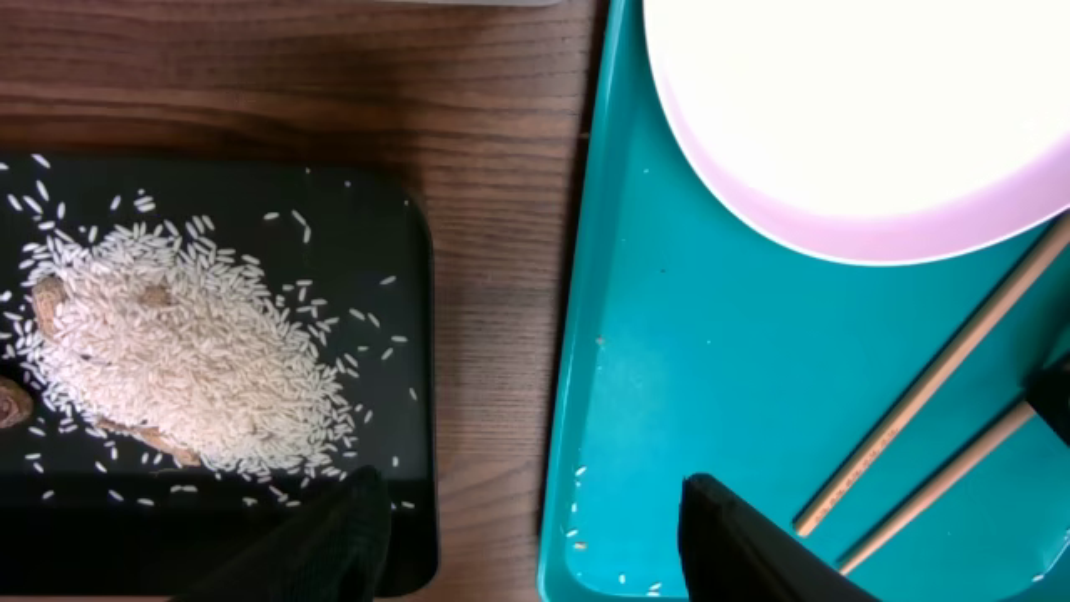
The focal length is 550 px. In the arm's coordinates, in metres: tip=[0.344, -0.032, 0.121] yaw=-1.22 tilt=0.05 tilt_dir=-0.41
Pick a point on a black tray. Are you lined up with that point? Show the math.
Black tray: pixel (91, 545)
Going straight down, the gripper lands at: (525, 254)
Offset right in the image ≈ -0.197 m
Offset up in the image ≈ -0.133 m
Image right, in the arm's axes = (cos(yaw), sin(yaw)) = (cos(-1.22), sin(-1.22)) = (0.344, -0.939)
Image up, in the arm's axes = (-sin(yaw), cos(yaw)) = (0.939, 0.344)
Move = offset right × image right + offset up × image up = -0.197 × (0.344, -0.939) + (-0.133) × (0.939, 0.344) = (-0.193, 0.139) m
Goal = tip + move = (0.344, -0.032) + (-0.193, 0.139) = (0.151, 0.107) m
Length of the move = √((-0.193)² + 0.139²) = 0.238 m
Lined up (within 0.02 m)? 0.238 ≥ 0.02, so no
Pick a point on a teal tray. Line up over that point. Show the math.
Teal tray: pixel (748, 348)
Going straight down, the gripper lands at: (525, 254)
Offset right in the image ≈ 0.095 m
Offset up in the image ≈ -0.041 m
Image right, in the arm's axes = (cos(yaw), sin(yaw)) = (cos(-1.22), sin(-1.22)) = (0.344, -0.939)
Image up, in the arm's axes = (-sin(yaw), cos(yaw)) = (0.939, 0.344)
Move = offset right × image right + offset up × image up = 0.095 × (0.344, -0.939) + (-0.041) × (0.939, 0.344) = (-0.006, -0.103) m
Goal = tip + move = (0.344, -0.032) + (-0.006, -0.103) = (0.338, -0.135) m
Length of the move = √((-0.006)² + (-0.103)²) = 0.103 m
Lined up before the move (within 0.02 m)? 0.103 ≥ 0.02, so no
